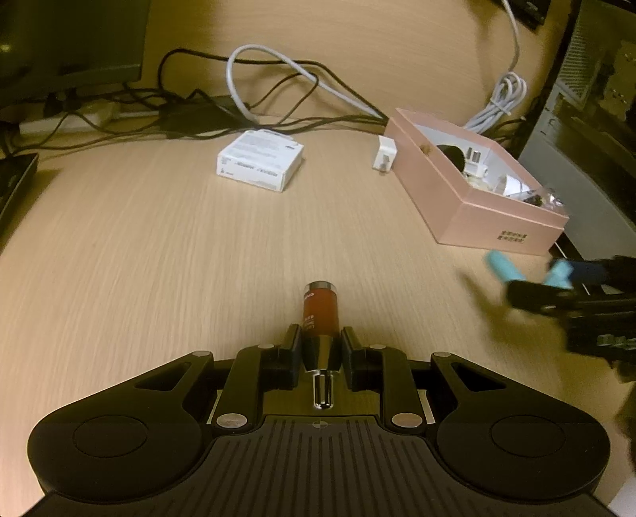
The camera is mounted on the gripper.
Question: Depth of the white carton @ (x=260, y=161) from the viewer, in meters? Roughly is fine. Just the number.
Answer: 0.26

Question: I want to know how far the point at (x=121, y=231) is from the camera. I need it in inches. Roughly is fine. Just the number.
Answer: 8

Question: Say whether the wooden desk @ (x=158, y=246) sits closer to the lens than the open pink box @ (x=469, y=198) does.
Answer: yes

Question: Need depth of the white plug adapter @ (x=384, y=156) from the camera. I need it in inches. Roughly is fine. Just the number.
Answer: 12

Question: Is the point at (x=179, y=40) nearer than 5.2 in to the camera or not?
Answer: no

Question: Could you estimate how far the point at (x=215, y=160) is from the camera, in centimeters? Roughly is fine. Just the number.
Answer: 29

